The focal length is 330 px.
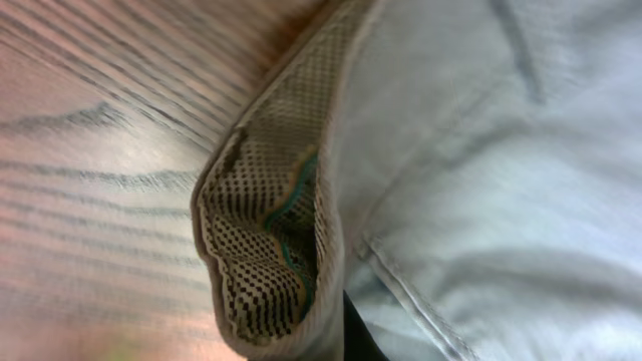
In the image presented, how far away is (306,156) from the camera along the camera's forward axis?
0.294 feet

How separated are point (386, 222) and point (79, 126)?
93 millimetres

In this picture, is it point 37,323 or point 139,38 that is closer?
point 139,38

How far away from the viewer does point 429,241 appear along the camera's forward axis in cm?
11.8

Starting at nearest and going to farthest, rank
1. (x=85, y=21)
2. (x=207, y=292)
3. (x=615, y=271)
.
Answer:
1. (x=85, y=21)
2. (x=207, y=292)
3. (x=615, y=271)

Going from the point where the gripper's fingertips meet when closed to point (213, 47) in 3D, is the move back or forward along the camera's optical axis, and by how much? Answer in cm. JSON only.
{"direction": "back", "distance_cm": 1.8}

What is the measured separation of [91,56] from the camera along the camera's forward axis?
0.075m

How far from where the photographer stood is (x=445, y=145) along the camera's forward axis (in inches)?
3.96

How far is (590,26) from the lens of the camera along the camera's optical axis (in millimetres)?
82

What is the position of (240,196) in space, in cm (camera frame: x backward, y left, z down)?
(-9.0, 2.3, 0.4)

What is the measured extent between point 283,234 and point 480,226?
7.3 centimetres

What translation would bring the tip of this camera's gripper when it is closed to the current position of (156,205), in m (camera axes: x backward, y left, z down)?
(-0.003, 0.049, -0.027)

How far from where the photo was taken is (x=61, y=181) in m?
0.091

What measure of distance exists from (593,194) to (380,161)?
8.3 centimetres

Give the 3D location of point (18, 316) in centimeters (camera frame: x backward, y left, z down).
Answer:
(-11.6, 10.9, 4.9)

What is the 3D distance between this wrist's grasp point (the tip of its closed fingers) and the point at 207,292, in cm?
4.8

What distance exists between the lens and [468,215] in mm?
115

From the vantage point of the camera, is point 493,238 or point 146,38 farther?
point 493,238

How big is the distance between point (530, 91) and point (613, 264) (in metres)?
0.100

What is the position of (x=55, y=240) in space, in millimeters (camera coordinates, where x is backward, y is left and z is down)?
(-101, 83, 18)

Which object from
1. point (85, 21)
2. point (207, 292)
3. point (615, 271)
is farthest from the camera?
point (615, 271)

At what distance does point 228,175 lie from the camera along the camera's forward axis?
0.088m

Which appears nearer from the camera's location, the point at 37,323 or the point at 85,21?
the point at 85,21

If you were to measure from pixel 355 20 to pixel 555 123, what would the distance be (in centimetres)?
7.1

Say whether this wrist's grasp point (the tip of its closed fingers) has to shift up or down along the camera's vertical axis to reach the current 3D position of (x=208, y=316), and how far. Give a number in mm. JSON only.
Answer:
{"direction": "down", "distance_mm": 19}

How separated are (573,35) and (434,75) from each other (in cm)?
3.6

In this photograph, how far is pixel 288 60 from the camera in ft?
0.260
